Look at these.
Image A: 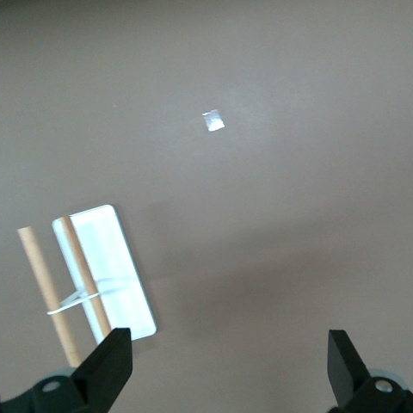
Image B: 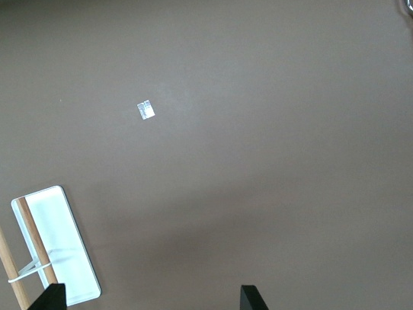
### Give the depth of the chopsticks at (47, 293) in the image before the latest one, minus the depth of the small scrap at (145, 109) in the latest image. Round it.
-11cm

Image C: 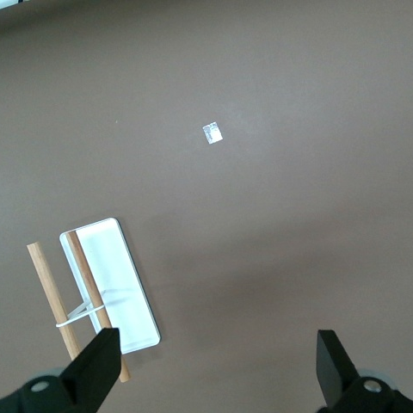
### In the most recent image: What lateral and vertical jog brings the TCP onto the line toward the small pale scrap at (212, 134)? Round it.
left: 4cm, then up: 15cm

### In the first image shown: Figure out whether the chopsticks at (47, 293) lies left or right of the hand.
left

